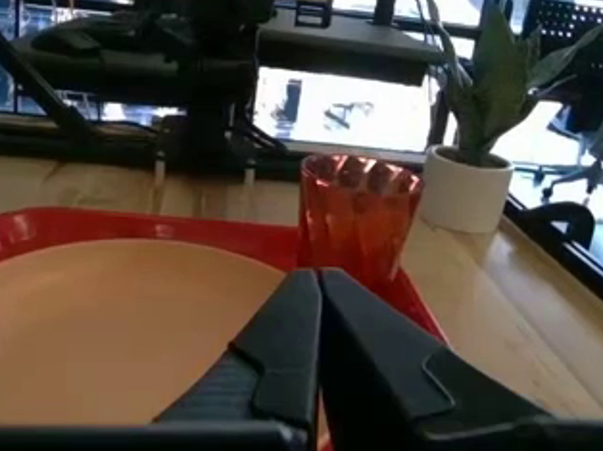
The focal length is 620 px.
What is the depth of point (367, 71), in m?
1.08
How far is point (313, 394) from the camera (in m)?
0.06
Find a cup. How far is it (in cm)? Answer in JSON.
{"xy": [360, 192], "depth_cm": 44.3}
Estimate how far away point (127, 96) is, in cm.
106.8
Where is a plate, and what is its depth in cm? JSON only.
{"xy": [73, 336], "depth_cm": 40.4}
